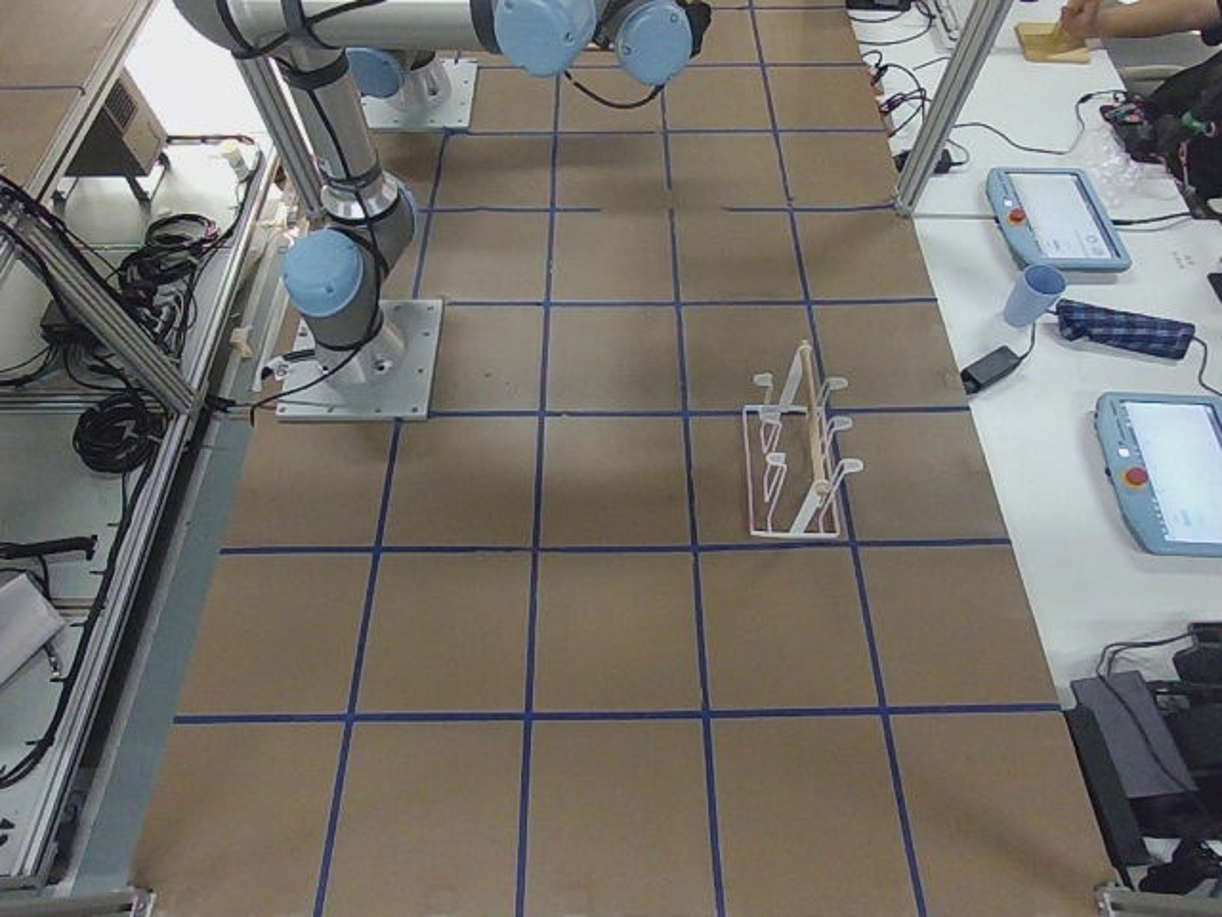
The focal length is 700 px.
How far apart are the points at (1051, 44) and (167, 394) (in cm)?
248.5
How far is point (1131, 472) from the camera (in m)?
1.155
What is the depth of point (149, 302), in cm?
209.0
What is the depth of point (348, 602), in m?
1.026
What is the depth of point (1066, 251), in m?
1.415
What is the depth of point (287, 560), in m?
1.056
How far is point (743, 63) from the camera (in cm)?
166.7
